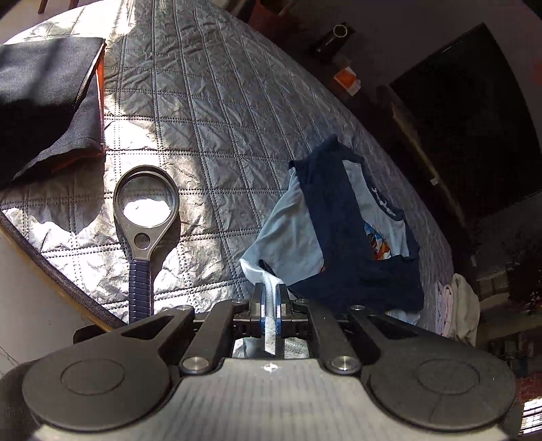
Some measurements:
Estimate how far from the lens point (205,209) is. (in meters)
0.260

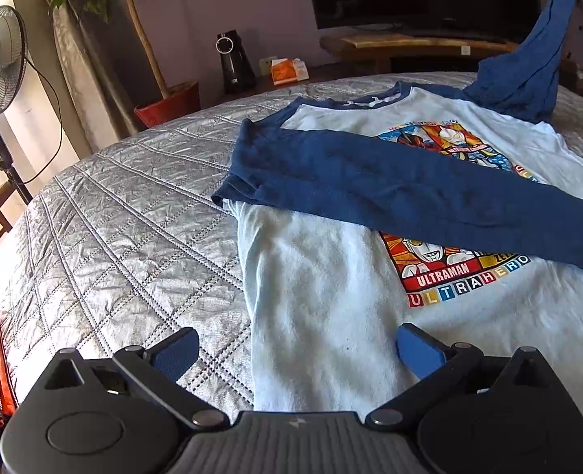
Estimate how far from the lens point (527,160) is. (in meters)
0.231

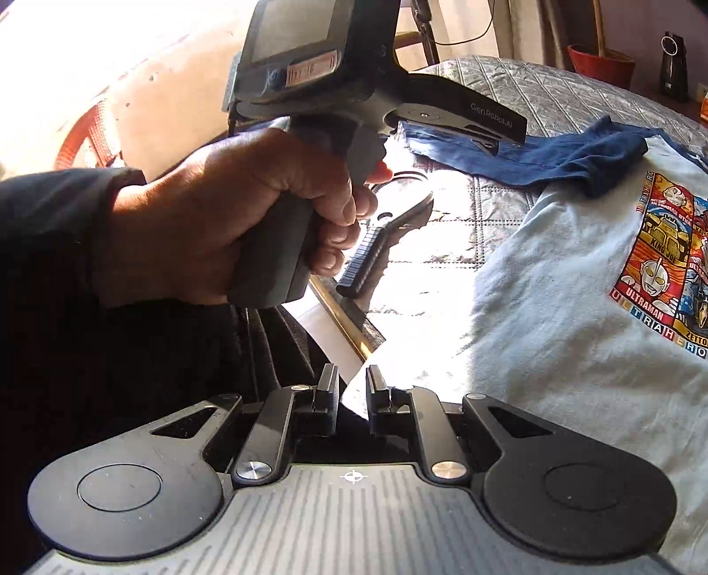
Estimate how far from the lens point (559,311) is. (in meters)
0.197

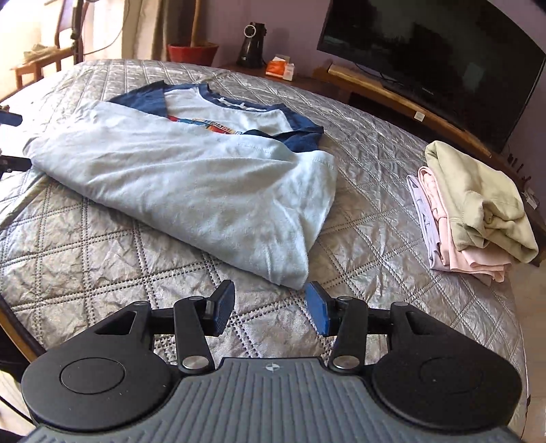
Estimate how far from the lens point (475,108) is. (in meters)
0.819

